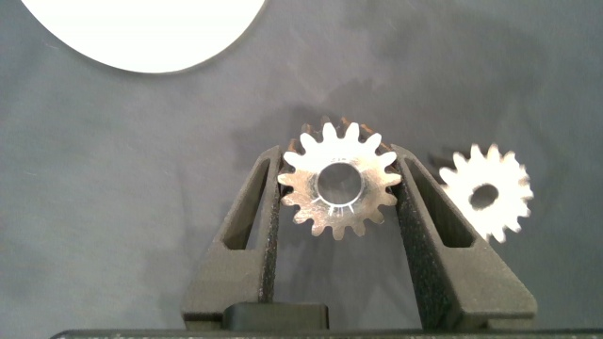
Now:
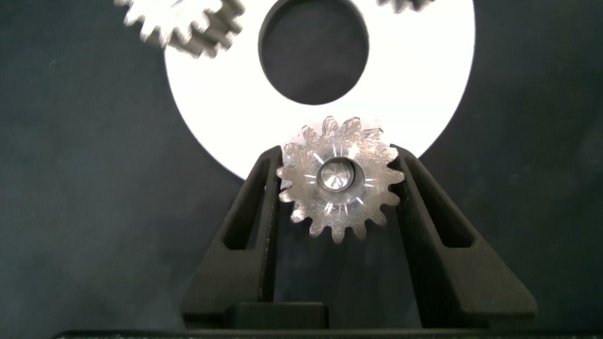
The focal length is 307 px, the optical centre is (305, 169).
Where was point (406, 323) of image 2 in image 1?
hidden
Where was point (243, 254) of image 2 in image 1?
on the gripper
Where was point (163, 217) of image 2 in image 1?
[30, 116]
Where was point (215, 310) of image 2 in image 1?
on the gripper
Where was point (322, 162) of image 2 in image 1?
moved
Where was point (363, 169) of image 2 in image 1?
moved
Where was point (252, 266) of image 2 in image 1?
on the gripper
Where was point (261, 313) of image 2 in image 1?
on the gripper
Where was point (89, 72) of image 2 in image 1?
out of view
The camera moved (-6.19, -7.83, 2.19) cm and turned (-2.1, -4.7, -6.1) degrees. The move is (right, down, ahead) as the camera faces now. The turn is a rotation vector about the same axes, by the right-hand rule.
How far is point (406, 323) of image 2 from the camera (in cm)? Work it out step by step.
In image 1: hidden, so can't triangulate
Depth by eye ≈ 15.9 cm
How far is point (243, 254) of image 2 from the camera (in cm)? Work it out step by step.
In image 1: it moves with the camera, so can't triangulate
Depth by eye ≈ 7.3 cm
